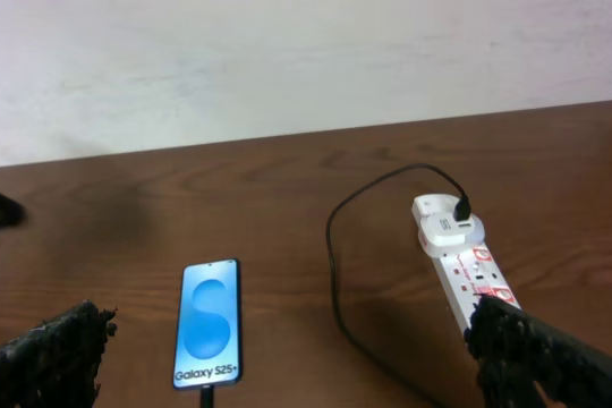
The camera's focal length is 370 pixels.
To place the phone at the white adapter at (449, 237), would a person move it down or up in the picture?
up
To reach the phone, which way would the white adapter need to slide across the image, right or left?
left
Suppose the gripper extends 5.1 inches forward. Do the fingertips end up beyond the point level with the white adapter? Yes or no?
No.
